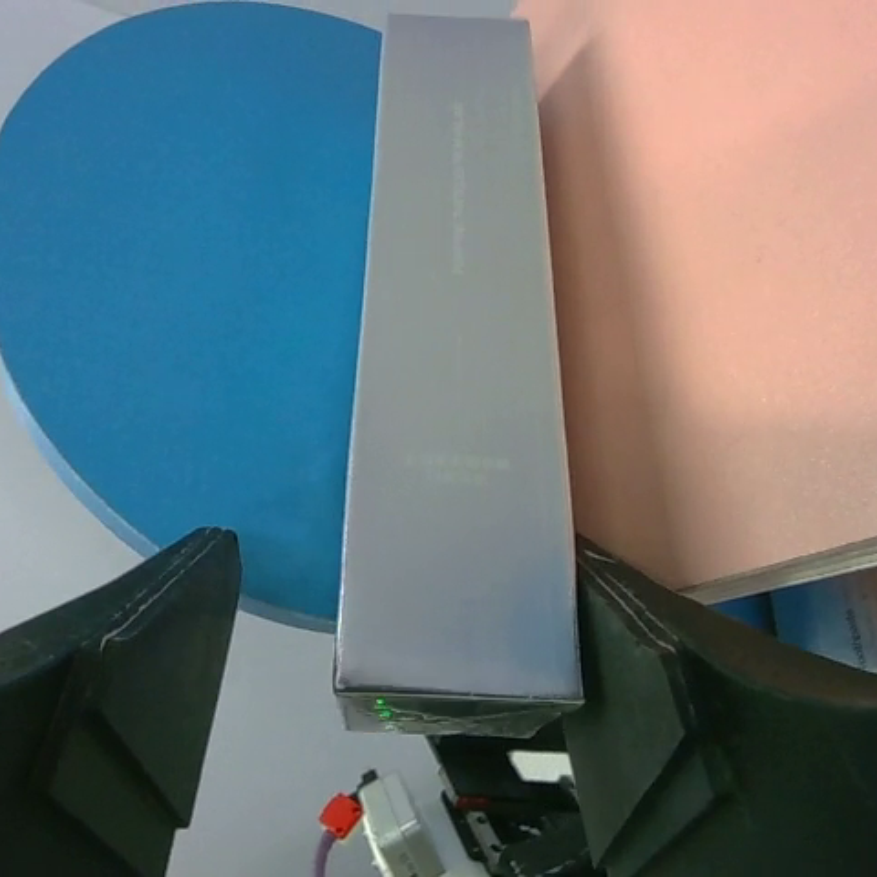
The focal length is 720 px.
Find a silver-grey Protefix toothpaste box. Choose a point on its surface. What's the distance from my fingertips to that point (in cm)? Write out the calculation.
Where the fingertips would meet: at (374, 526), depth ≈ 14.9 cm
Silver-grey Protefix toothpaste box: at (455, 638), depth ≈ 10.9 cm
Forward = object depth - fingertip depth = 10.9 - 14.9 = -4.0 cm
Right of the fingertips ≈ 1.3 cm
Down from the fingertips ≈ 1.2 cm
Total distance = √(forward² + right² + down²) = √((-4.0)² + 1.3² + 1.2²) = 4.4 cm
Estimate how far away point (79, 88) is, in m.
0.19
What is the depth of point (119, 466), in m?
0.15
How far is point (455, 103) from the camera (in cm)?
16.6
